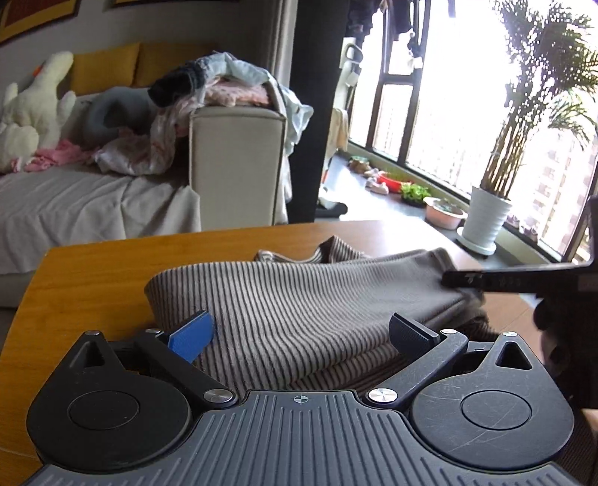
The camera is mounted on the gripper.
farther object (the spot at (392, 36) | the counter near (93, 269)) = spot at (392, 36)
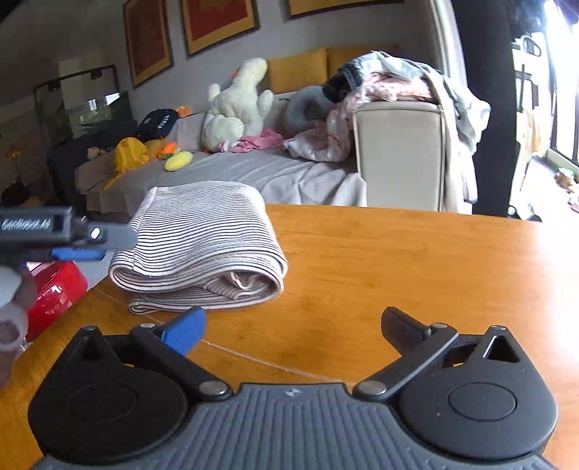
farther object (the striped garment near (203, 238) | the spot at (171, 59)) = spot at (171, 59)
